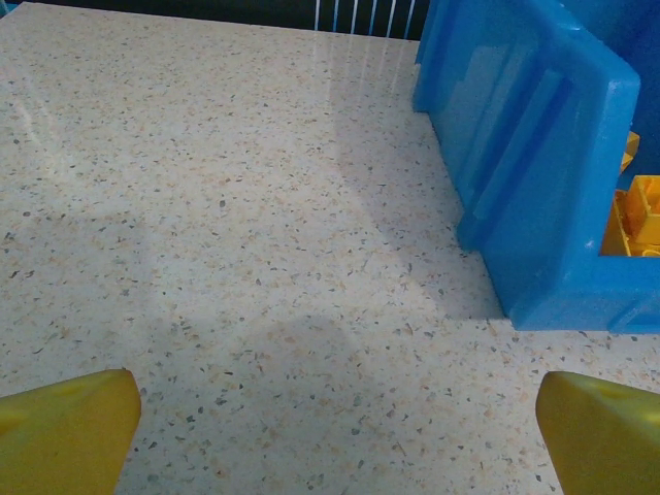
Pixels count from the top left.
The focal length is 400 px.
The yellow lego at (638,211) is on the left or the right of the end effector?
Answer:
right
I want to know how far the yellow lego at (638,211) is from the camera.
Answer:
19.7 cm
